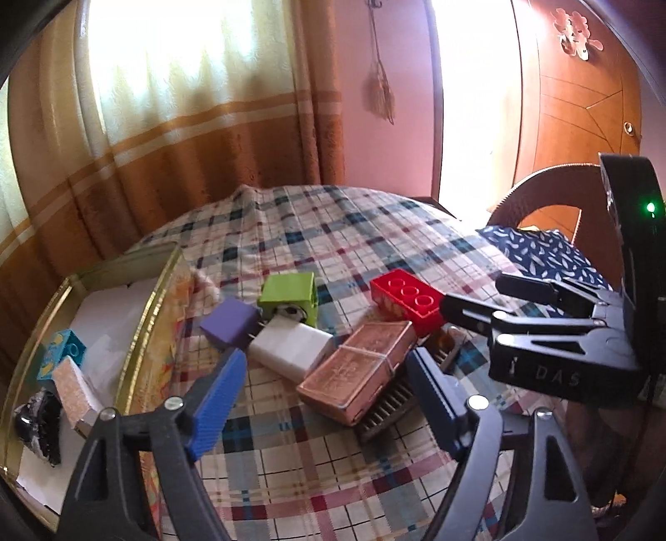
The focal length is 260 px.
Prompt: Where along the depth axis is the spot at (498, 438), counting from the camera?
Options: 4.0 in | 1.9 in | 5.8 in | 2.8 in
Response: 1.9 in

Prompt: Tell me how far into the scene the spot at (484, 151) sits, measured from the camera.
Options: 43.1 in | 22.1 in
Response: 43.1 in

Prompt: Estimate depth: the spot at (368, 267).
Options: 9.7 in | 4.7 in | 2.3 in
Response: 9.7 in

